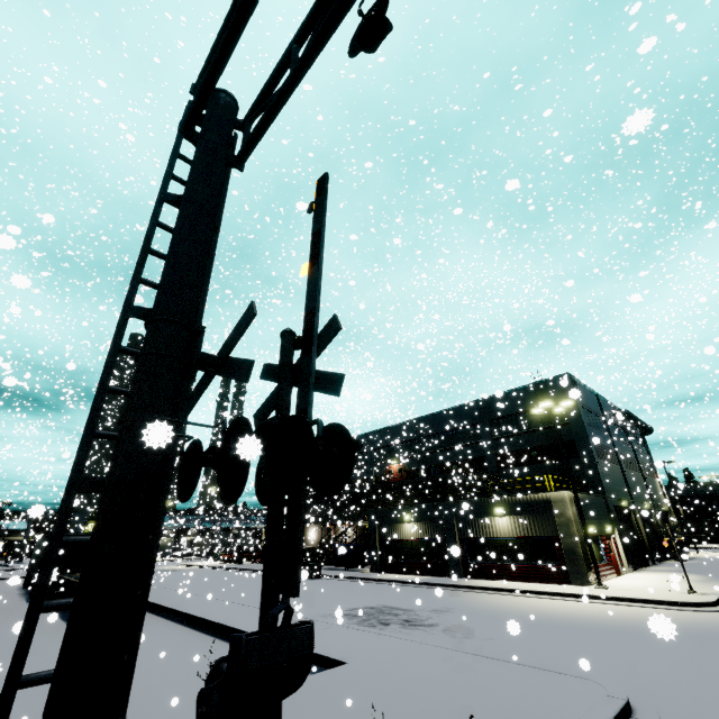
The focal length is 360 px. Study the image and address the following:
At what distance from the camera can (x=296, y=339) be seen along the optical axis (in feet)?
14.8

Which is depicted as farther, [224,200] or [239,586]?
[239,586]

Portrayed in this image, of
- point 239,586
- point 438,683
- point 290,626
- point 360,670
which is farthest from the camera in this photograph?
point 239,586

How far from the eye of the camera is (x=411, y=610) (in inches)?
628

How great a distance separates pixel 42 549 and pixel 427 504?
28.5 m

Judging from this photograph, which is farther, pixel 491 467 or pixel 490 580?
pixel 491 467

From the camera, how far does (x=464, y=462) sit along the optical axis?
3591cm

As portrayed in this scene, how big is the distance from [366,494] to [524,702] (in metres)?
39.4

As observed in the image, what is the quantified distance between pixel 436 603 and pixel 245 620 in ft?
29.6

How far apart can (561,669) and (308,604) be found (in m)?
13.6

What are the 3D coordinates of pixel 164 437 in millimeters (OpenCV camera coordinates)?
(-1058, 424, 1952)

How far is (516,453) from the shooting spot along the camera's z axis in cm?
3244

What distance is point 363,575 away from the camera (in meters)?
28.0

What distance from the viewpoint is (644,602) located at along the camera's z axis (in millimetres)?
15422

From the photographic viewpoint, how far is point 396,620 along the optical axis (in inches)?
557

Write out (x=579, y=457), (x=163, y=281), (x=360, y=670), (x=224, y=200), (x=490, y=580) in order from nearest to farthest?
(x=163, y=281) < (x=224, y=200) < (x=360, y=670) < (x=490, y=580) < (x=579, y=457)

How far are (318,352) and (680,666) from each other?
11.8 metres

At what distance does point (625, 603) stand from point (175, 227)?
21.5m

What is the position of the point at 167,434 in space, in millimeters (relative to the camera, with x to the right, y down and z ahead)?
(-1047, 409, 1966)

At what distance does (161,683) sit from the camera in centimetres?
913

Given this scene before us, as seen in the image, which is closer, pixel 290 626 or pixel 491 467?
pixel 290 626

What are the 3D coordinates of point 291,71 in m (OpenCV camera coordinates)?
(-0.85, -3.62, 4.52)

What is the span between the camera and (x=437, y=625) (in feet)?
43.4
